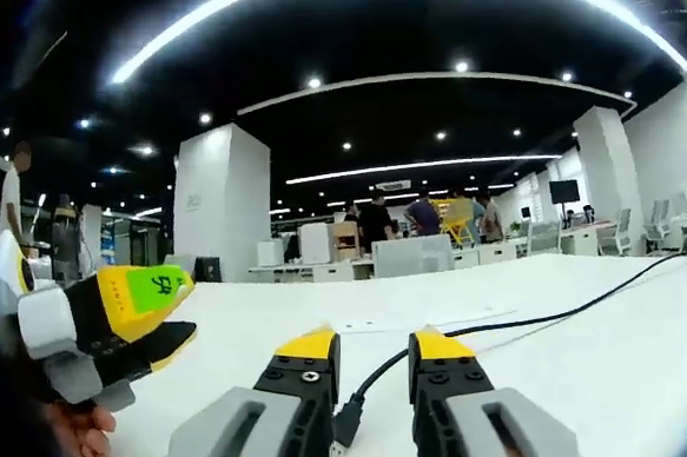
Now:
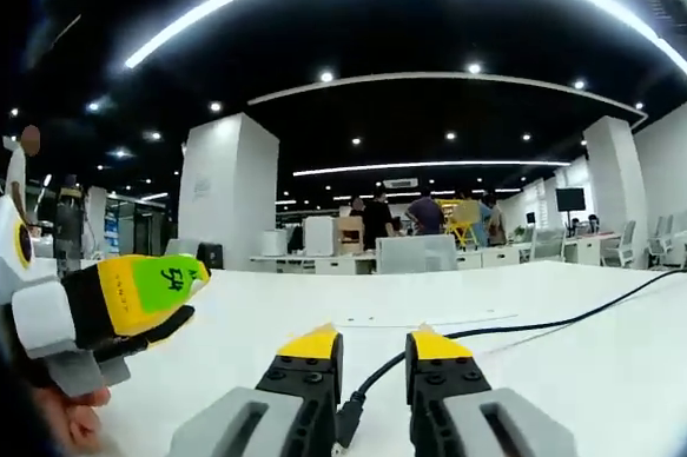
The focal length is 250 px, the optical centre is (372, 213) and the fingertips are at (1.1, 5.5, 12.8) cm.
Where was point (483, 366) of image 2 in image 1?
[485, 365]
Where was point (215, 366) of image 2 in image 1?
[216, 380]
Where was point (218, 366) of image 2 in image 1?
[220, 379]
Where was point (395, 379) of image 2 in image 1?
[393, 380]
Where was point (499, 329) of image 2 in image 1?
[495, 326]
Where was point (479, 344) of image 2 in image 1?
[478, 341]
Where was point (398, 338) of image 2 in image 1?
[395, 339]
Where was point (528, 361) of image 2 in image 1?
[527, 355]
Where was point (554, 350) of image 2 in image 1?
[553, 343]
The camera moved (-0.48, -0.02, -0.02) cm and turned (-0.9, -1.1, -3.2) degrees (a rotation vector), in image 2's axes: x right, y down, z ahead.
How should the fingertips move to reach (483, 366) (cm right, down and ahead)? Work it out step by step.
In image 1: (485, 365)
Lens distortion: too large to triangulate
Depth ≈ 19.9 cm
Right of the camera ≈ 11.3 cm
Down from the camera ≈ 15.6 cm
Offset = (right, down, depth) − fingertips = (11.3, 15.6, 19.9) − (1.1, 5.5, 12.8) = (10.2, 10.1, 7.1) cm
Between the fingers? no
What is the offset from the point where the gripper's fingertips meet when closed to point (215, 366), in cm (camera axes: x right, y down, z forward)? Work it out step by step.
In image 1: (216, 380)
Lens distortion: too large to triangulate
Depth ≈ 18.9 cm
Right of the camera ≈ -16.8 cm
Down from the camera ≈ 16.4 cm
Offset = (right, down, depth) − fingertips = (-16.8, 16.4, 18.9) − (1.1, 5.5, 12.8) = (-17.9, 10.9, 6.1) cm
Between the fingers? no
